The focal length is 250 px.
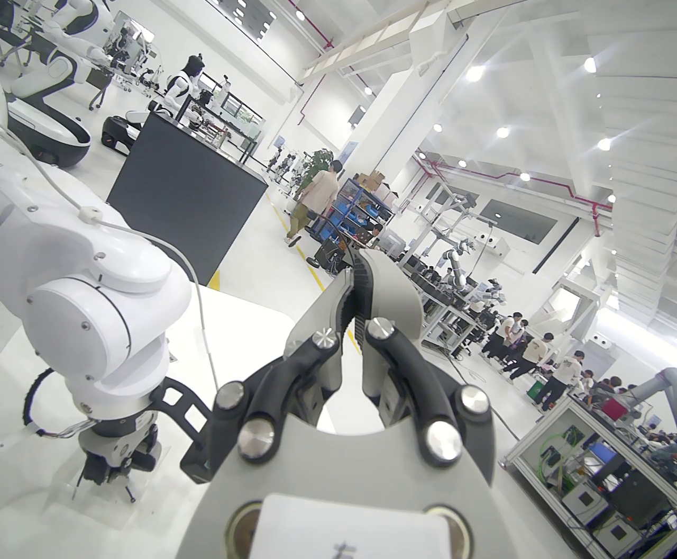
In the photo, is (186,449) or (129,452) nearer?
(129,452)

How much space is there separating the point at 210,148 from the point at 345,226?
14.722 ft

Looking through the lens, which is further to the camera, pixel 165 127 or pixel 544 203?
pixel 544 203

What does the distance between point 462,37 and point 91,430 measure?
551.1cm

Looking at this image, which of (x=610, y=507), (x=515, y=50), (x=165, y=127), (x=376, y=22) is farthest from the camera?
(x=376, y=22)

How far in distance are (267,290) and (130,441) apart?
8.577 ft

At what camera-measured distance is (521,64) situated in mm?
3717

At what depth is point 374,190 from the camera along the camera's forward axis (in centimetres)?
544.6

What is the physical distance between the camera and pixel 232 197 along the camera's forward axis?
1708 millimetres

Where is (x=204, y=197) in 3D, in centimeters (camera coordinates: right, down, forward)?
(-92.9, -46.4, 159.1)

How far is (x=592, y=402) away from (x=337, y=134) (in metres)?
7.52

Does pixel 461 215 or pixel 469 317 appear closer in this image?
pixel 469 317

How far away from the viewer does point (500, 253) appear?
249.58 inches

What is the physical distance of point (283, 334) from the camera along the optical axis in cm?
80.1

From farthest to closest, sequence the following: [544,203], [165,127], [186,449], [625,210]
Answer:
[544,203] > [625,210] > [165,127] > [186,449]

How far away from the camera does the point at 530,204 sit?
6.28 metres

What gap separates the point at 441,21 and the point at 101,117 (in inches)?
207.51

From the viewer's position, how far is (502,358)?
538.7cm

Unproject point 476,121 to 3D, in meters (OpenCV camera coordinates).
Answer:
(2.801, -3.220, 5.453)

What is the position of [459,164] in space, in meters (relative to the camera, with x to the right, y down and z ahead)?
(3.003, -2.819, 6.814)

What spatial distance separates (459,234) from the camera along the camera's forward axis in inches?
258.65

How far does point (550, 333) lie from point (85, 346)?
6.63m

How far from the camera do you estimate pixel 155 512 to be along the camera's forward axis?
0.902ft
